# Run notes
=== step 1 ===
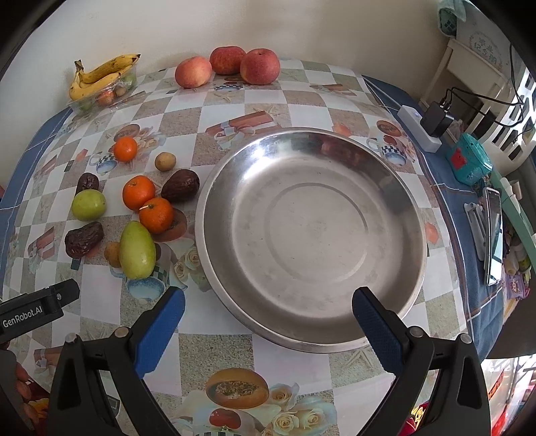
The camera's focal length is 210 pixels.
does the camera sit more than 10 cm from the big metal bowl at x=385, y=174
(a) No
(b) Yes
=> (b) Yes
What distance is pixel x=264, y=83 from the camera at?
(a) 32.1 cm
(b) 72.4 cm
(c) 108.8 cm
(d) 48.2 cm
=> (a) 32.1 cm
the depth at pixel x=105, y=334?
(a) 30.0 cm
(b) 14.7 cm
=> (b) 14.7 cm
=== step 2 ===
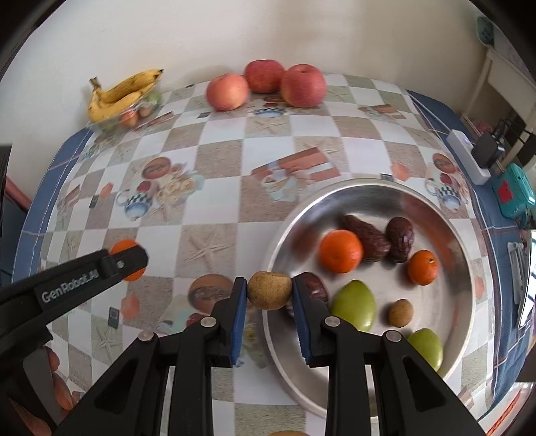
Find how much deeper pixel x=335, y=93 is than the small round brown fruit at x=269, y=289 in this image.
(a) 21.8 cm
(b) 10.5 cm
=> (a) 21.8 cm
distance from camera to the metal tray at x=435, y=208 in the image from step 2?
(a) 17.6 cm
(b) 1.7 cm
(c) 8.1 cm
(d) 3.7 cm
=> (a) 17.6 cm
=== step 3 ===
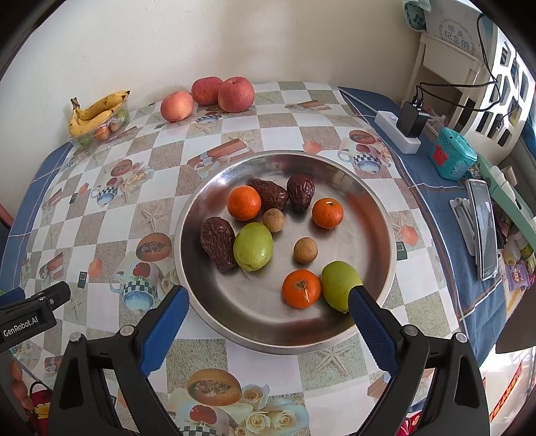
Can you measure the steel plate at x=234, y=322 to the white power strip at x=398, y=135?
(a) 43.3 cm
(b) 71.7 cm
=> (a) 43.3 cm
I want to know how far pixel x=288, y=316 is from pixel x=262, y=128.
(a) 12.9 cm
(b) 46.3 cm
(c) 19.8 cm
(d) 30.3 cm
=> (d) 30.3 cm
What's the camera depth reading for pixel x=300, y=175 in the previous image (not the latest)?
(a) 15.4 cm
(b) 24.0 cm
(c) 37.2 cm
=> (b) 24.0 cm
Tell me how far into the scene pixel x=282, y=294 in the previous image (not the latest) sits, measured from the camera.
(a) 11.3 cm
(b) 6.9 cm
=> (a) 11.3 cm
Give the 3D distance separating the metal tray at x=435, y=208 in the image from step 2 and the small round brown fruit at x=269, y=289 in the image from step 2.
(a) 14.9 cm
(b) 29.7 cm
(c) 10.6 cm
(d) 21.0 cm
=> (d) 21.0 cm
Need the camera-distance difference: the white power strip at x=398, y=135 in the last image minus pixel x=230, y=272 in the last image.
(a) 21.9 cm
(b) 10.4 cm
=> (b) 10.4 cm
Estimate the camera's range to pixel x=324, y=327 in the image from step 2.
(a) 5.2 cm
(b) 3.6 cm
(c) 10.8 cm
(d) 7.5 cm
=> (d) 7.5 cm
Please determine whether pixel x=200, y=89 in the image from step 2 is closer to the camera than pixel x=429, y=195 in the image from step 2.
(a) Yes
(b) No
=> (b) No
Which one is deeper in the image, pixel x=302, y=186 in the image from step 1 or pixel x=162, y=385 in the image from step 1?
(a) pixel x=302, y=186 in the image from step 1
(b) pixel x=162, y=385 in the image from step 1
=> (a) pixel x=302, y=186 in the image from step 1
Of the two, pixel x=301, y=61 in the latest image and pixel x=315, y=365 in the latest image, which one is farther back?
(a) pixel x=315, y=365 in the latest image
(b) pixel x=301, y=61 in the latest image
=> (b) pixel x=301, y=61 in the latest image
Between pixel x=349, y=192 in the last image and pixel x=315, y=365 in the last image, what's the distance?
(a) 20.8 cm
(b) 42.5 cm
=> (a) 20.8 cm
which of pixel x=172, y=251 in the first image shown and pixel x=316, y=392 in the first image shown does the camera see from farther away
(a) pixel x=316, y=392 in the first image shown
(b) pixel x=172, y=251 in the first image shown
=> (b) pixel x=172, y=251 in the first image shown
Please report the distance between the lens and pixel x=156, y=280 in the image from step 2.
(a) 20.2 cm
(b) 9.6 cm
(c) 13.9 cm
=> (a) 20.2 cm
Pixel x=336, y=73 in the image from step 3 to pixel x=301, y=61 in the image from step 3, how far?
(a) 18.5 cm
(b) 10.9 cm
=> (b) 10.9 cm
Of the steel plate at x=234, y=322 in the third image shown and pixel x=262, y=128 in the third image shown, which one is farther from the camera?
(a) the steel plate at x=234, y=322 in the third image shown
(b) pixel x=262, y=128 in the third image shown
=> (b) pixel x=262, y=128 in the third image shown
